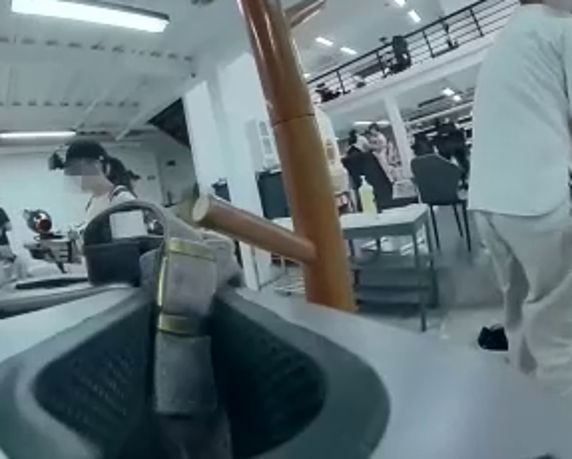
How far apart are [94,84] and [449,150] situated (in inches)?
190.73

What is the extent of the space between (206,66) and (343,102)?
10.592 ft

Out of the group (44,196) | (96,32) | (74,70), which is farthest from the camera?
(44,196)

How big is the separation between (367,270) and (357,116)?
12.937ft

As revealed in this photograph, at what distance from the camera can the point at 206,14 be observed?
229.2cm

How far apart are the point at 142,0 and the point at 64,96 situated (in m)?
2.140

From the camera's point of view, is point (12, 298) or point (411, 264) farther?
point (411, 264)

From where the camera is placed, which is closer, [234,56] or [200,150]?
[234,56]

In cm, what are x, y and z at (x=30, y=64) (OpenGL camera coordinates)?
(-231.6, 142.3, -182.3)

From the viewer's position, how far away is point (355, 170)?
2.613 m

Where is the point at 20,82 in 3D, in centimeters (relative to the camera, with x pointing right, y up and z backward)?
(-296.0, 152.6, -225.2)

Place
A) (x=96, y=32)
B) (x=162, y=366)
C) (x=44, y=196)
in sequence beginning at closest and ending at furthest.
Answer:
(x=162, y=366), (x=96, y=32), (x=44, y=196)

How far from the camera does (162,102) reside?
3312 mm

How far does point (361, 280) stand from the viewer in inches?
100.97

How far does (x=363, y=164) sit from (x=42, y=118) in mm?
3949

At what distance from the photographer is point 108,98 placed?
10.483 feet

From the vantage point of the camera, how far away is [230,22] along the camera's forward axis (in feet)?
8.384

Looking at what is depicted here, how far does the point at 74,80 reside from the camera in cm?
266.0

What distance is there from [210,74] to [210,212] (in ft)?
11.094

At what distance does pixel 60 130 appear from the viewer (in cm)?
324.4

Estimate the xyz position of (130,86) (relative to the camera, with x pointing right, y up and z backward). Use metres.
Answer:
(-1.866, 1.704, -3.053)

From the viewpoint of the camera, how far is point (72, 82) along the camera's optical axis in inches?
106.19
